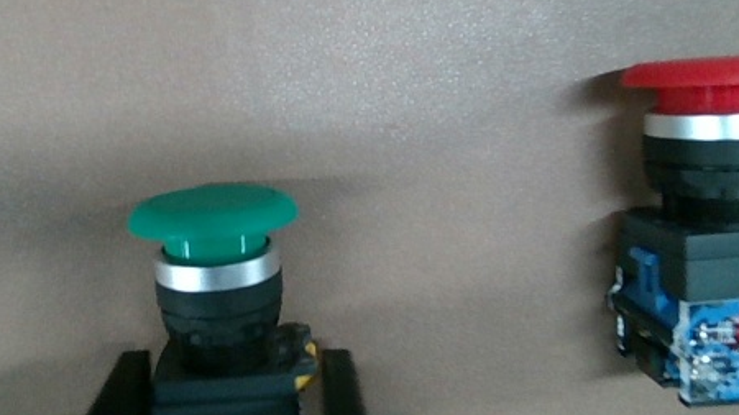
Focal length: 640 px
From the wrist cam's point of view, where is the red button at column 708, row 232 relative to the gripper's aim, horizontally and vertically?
Adjust 10.5 cm to the right and 4.5 cm up.

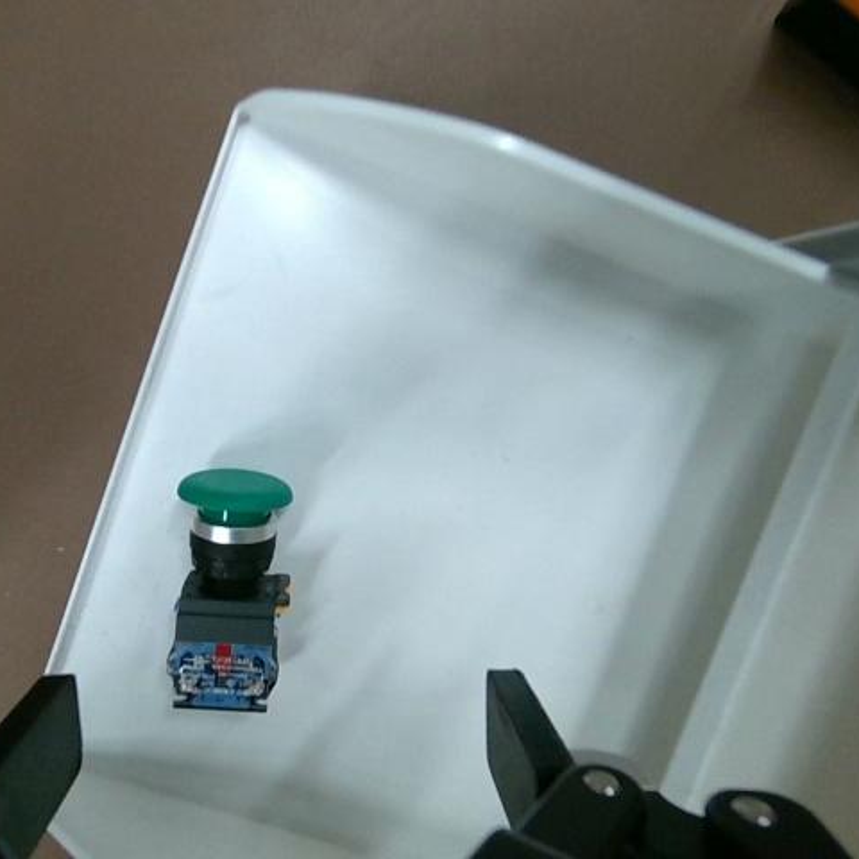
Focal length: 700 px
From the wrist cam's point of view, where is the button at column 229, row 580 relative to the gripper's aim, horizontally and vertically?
Adjust 2.1 cm to the left and 0.3 cm up.

